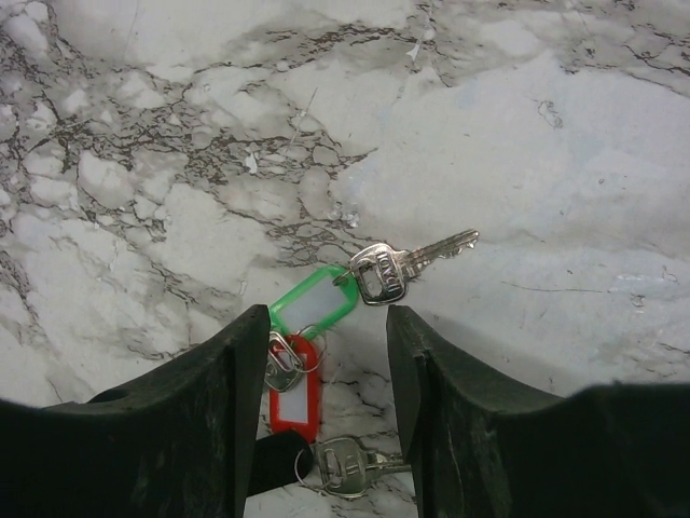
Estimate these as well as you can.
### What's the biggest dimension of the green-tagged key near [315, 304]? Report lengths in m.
0.036 m

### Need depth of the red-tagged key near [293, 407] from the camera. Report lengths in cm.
18.3 cm

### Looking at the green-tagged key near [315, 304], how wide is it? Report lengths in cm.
2.3 cm

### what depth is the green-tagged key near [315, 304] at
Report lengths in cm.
18.2 cm

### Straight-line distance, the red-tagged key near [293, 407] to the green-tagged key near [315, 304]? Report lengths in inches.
1.8 in

